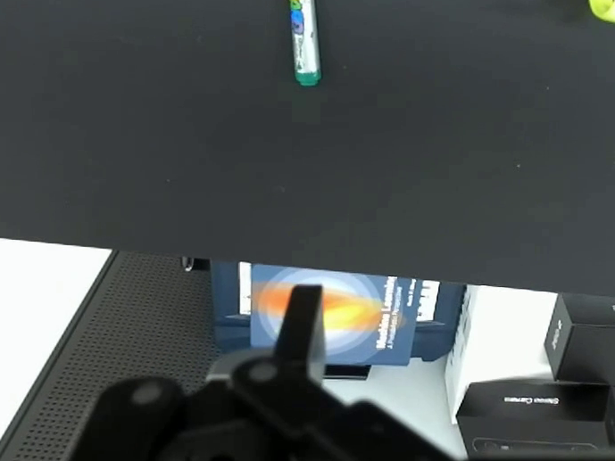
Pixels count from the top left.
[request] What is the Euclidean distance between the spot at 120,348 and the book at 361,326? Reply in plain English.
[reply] Looks like 50.6 centimetres.
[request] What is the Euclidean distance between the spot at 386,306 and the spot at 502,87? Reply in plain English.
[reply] Looks like 48.5 centimetres.
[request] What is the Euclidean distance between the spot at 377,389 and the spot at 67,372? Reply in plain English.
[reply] Looks like 54.4 centimetres.
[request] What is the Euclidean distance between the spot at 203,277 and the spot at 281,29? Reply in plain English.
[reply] Looks like 91.5 centimetres.
